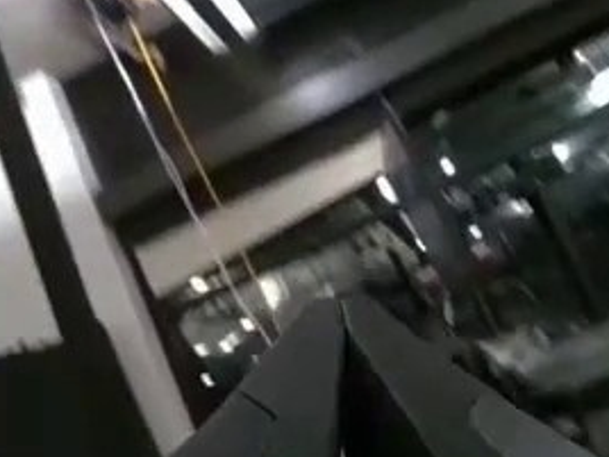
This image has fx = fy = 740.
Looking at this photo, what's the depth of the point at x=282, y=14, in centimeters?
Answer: 326.3
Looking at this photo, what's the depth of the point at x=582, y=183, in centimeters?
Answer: 362.2
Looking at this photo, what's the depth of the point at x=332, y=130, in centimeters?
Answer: 346.1
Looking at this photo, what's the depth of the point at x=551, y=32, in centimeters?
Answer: 330.7
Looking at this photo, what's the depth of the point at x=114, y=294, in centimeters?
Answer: 338.9
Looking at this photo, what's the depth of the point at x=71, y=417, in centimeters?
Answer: 274.4
